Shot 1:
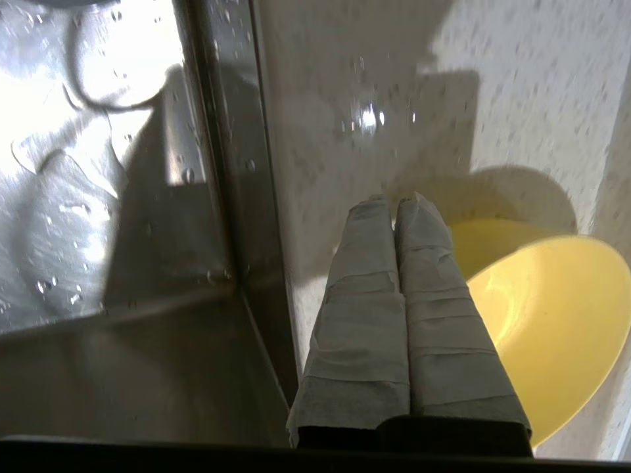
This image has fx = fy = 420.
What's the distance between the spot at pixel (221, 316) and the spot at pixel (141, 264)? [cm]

8.7 centimetres

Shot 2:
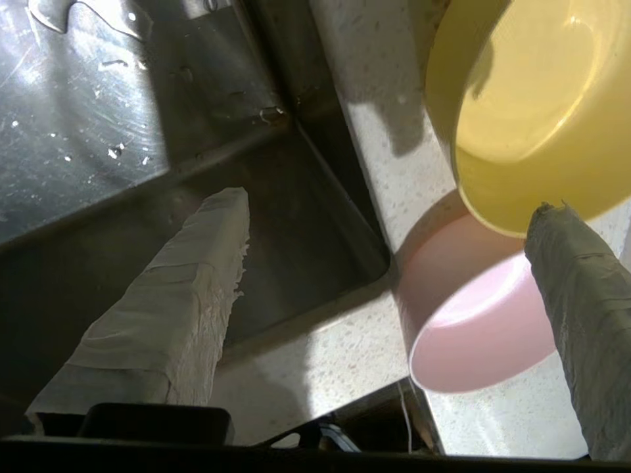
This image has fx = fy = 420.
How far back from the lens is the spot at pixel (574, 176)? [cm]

20.3 centimetres

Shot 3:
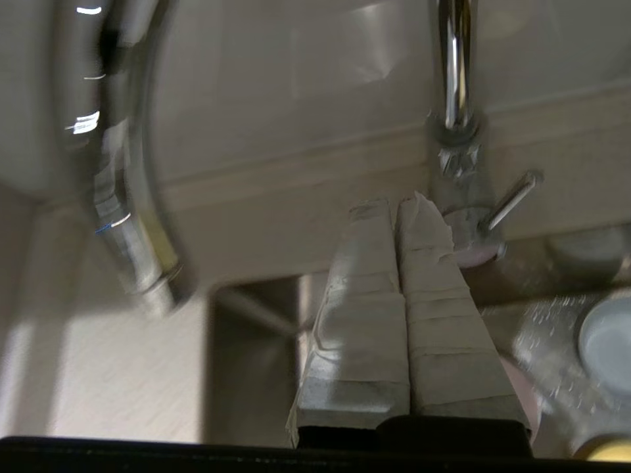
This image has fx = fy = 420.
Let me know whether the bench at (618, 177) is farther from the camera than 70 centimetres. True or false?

False

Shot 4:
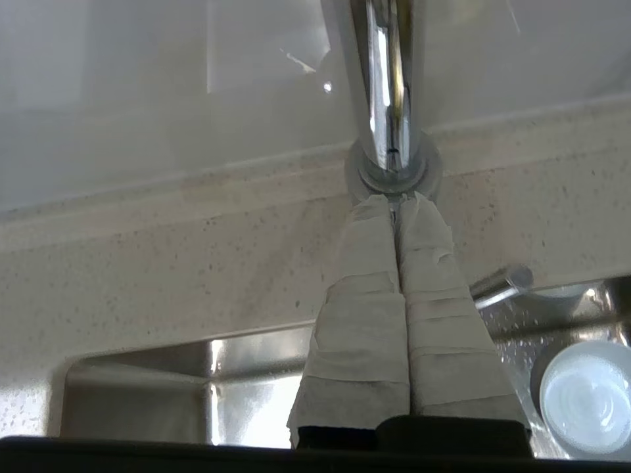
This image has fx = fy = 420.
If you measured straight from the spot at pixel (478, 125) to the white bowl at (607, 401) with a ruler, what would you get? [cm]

32.5 centimetres

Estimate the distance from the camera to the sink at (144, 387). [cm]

40.3 centimetres

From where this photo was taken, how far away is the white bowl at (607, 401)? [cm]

39.5 centimetres

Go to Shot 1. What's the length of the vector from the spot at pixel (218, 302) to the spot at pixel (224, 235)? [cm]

6.6 centimetres

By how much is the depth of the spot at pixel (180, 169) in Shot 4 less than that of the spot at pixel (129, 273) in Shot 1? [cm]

11.2 centimetres

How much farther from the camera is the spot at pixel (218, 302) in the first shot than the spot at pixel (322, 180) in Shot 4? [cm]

11.9 centimetres

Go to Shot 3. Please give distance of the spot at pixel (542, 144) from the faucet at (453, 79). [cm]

18.6 centimetres

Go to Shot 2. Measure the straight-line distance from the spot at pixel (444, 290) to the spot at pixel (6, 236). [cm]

39.1 centimetres

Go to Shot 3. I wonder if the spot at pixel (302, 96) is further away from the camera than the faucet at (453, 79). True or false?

True

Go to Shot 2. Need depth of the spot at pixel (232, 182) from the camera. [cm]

39.3 centimetres

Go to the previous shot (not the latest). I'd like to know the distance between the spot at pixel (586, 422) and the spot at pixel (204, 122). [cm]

51.8 centimetres

